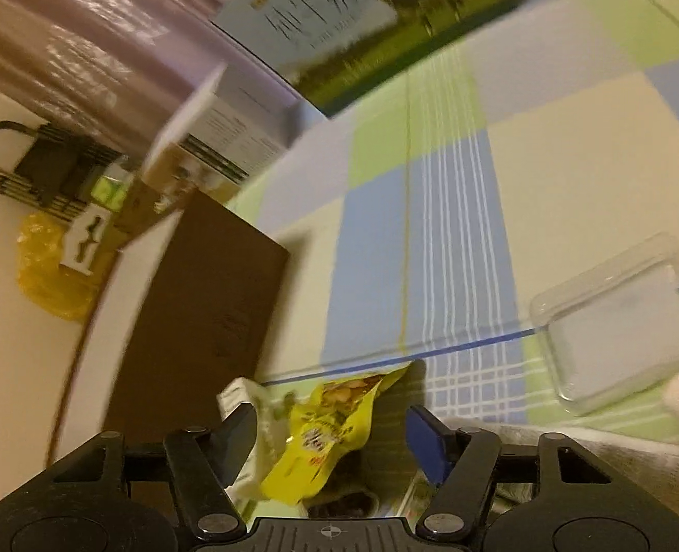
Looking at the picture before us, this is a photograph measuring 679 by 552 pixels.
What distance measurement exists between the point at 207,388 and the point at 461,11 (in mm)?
447

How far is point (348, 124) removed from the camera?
0.423 m

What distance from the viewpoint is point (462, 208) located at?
260mm

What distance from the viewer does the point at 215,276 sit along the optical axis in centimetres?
31.0

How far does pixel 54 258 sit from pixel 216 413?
4.485 feet

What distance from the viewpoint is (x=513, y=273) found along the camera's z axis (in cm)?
21.1

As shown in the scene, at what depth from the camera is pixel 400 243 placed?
0.285 meters

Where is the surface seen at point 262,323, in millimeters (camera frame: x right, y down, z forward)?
(-69, 43, 342)

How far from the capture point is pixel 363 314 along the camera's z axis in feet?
0.910

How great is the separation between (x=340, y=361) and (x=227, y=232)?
0.488 feet

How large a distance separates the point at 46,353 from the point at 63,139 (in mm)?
1070

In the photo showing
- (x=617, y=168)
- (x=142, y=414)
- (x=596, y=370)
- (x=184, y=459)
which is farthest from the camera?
(x=142, y=414)

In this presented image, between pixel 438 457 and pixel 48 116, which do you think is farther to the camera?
pixel 48 116

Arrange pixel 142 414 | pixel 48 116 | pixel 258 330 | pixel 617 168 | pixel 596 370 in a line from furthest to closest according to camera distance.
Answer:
pixel 48 116 > pixel 258 330 > pixel 142 414 > pixel 617 168 > pixel 596 370

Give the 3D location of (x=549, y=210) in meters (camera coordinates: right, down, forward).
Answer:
(0.129, -0.043, 0.211)

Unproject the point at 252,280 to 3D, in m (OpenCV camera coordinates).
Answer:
(-0.077, 0.003, 0.338)

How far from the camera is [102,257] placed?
3.900ft

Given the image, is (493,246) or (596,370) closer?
(596,370)

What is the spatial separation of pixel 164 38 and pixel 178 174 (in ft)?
3.720

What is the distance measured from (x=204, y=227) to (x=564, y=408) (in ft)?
0.946

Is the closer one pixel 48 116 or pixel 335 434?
pixel 335 434

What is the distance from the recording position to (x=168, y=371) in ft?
0.876

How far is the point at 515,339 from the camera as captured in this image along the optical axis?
0.192 metres
